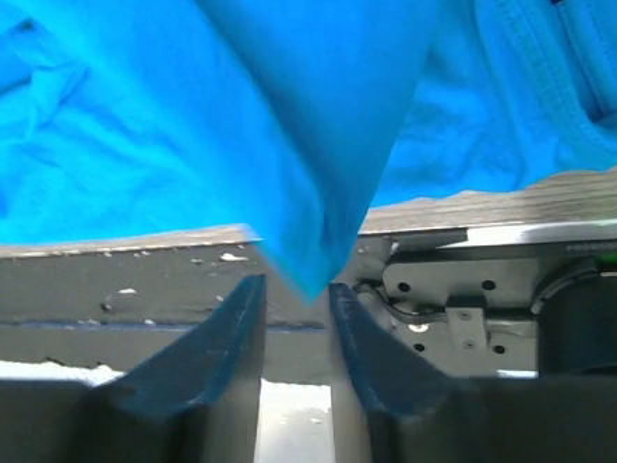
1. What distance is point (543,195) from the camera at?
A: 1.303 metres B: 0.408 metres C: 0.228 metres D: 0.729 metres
C
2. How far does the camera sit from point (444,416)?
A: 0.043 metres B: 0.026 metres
A
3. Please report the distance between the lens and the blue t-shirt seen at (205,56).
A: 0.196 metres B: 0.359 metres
A
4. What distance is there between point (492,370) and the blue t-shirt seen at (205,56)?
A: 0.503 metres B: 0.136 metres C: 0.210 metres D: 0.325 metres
C
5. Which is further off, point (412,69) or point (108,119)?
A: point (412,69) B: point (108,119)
B
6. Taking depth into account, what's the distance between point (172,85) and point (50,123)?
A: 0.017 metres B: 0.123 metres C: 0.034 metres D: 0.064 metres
B
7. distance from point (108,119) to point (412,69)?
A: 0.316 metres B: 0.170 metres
B
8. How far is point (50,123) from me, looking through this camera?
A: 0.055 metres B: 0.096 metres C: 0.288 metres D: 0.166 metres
C
